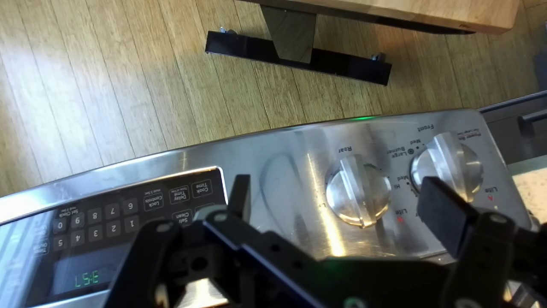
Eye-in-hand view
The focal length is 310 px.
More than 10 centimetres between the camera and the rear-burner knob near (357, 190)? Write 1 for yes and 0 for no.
1
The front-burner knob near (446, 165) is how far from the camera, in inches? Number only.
9.5
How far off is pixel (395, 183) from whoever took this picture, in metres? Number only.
0.265
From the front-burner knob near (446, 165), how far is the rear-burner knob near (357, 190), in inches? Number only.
2.8
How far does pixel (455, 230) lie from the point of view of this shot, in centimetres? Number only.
13.0
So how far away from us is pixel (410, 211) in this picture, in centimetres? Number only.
25.8
